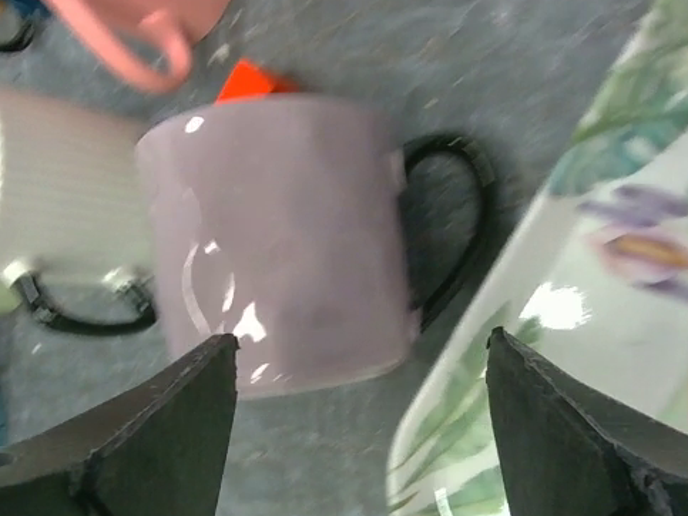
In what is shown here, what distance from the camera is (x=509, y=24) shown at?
224 millimetres

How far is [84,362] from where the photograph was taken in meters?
0.36

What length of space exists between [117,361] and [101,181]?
0.12 meters

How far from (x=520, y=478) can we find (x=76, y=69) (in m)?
0.37

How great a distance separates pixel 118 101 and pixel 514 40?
23.1 centimetres

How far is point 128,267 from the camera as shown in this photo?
293 millimetres

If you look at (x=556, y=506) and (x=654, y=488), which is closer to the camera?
(x=654, y=488)

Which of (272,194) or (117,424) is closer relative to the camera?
(117,424)

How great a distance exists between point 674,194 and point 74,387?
32.9 cm

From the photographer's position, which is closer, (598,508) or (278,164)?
(598,508)

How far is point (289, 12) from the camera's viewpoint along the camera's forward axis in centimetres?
28.5

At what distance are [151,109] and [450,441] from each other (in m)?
0.23

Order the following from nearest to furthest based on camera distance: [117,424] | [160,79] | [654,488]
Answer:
[654,488] < [117,424] < [160,79]

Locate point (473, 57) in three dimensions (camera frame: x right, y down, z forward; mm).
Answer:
(49, -75, 231)

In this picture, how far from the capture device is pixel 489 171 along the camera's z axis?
225 millimetres

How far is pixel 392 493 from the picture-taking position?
0.711ft

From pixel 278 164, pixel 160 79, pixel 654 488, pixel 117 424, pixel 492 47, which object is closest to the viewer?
pixel 654 488

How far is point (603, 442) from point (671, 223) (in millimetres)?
128

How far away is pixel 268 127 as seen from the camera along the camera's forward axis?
0.19 meters

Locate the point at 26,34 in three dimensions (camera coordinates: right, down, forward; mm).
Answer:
(-201, -141, 401)

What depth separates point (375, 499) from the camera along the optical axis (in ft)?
0.80

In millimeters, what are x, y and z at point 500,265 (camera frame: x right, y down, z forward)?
(51, 3, 198)

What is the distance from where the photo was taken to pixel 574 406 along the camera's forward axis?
3.69 inches
